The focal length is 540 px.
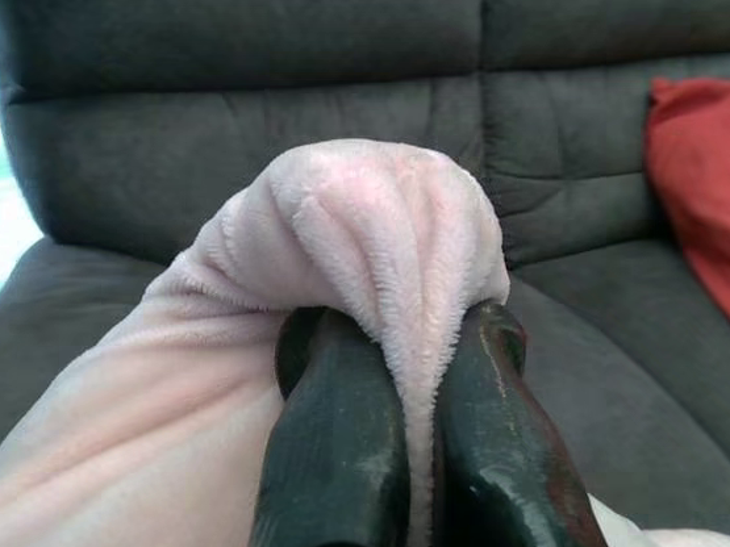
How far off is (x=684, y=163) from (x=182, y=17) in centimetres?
78.9

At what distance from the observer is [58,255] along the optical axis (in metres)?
0.662

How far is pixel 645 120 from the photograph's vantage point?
93.4cm

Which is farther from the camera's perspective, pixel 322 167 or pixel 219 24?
pixel 219 24

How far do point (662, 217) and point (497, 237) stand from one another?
3.271ft

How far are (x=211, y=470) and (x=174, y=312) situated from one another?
1.42 inches

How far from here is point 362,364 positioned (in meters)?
0.064

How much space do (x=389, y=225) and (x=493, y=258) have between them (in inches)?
0.94

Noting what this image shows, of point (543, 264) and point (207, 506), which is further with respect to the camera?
point (543, 264)

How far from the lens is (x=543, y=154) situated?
89.4 cm

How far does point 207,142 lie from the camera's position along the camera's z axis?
2.258 ft

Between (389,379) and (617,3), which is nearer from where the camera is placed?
(389,379)

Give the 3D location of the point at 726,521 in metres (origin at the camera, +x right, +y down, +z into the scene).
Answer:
(0.347, 0.238, 0.511)

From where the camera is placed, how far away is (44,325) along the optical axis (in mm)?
523

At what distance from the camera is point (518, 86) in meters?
0.880

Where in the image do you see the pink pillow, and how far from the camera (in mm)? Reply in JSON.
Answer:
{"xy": [380, 230], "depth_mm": 70}

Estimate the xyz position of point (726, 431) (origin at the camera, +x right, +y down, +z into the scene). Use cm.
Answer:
(39.7, 17.5, 58.6)

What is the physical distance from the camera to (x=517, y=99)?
0.879 metres
